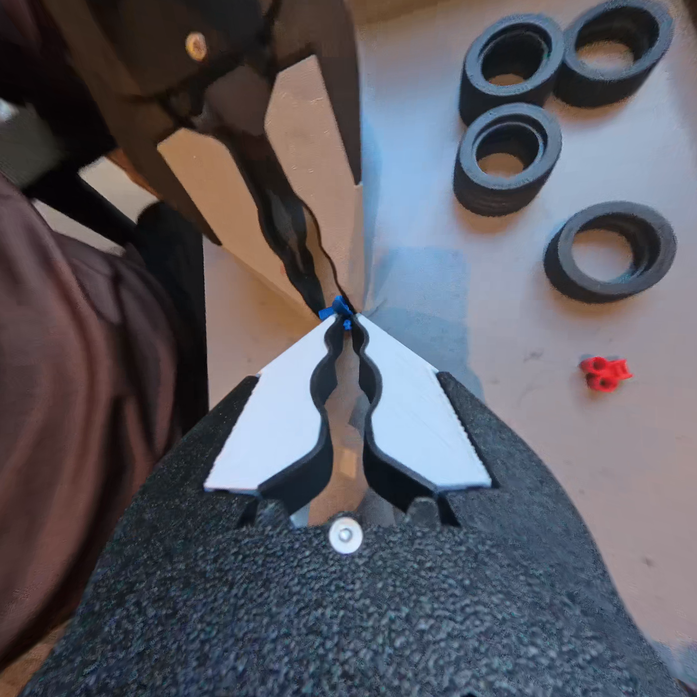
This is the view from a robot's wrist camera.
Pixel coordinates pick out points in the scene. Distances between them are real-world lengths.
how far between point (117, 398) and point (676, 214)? about 13.5 inches
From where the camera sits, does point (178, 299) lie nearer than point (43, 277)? no
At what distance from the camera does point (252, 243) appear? about 5.1 inches
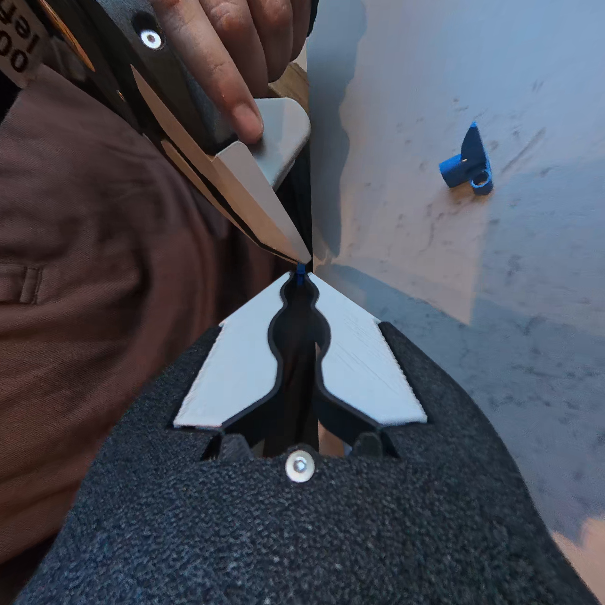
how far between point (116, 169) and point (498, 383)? about 11.9 inches
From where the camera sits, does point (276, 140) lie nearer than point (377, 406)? no
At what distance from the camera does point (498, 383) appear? about 4.1 inches
